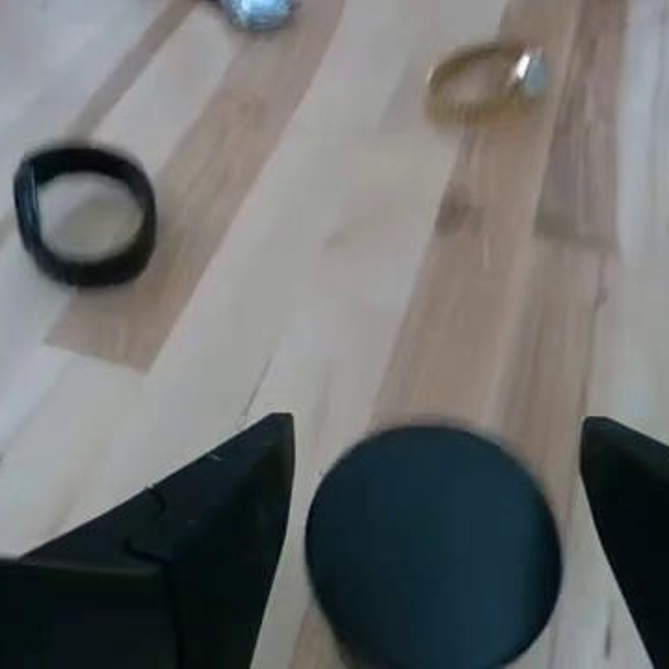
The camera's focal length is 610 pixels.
Work out how much the end effector should move sideways and vertically to point at the dark round cap at (432, 532). Give it in cm.
left: 0.1 and down: 1.5
